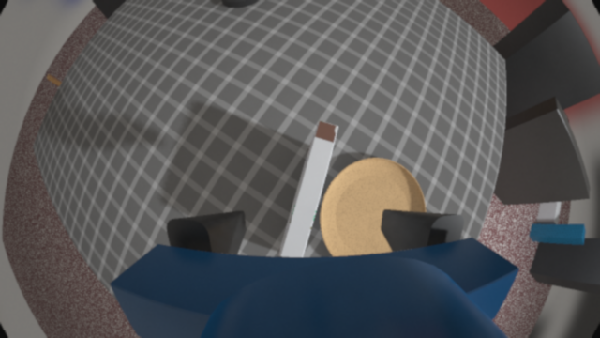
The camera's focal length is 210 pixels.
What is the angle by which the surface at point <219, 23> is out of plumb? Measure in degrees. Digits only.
90
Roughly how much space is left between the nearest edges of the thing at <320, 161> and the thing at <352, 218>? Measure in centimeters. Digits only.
1.6
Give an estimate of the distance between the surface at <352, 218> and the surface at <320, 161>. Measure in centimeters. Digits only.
12.6
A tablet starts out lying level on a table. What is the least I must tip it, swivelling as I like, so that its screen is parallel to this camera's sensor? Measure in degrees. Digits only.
9
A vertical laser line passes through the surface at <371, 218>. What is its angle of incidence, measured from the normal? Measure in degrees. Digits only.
0
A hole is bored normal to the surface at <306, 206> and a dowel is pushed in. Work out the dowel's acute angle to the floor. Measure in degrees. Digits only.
90
